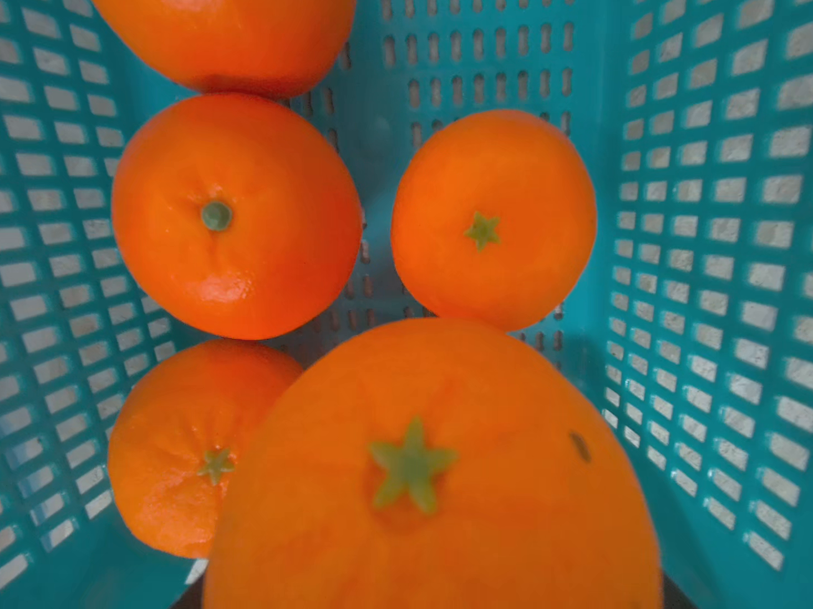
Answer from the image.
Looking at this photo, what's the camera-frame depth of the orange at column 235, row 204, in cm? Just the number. 10.7
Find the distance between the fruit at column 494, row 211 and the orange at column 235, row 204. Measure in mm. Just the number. 75
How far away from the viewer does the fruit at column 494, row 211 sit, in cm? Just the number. 11.2
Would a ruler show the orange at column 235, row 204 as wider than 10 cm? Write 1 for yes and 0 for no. 0
